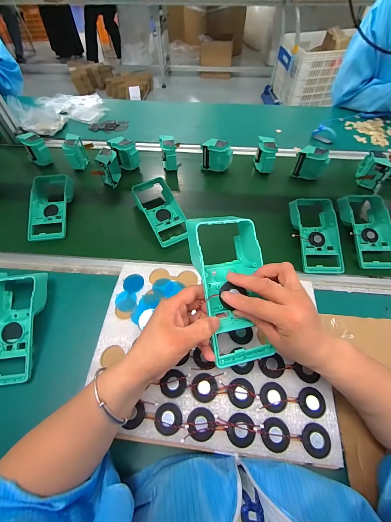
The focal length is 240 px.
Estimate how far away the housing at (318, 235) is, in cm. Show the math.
Endpoints: (310, 198), (322, 274)
True size ~ 16.7 cm
Apparent size = sqrt((322 - 310)**2 + (274 - 198)**2) = 77 px
Distance = focal length * true size / apparent size = 240 * 16.7 / 77 = 52.1 cm
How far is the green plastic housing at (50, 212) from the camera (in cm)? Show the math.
Endpoints: (53, 174), (48, 240)
True size ~ 16.0 cm
Apparent size = sqrt((53 - 48)**2 + (240 - 174)**2) = 66 px
Distance = focal length * true size / apparent size = 240 * 16.0 / 66 = 58.2 cm
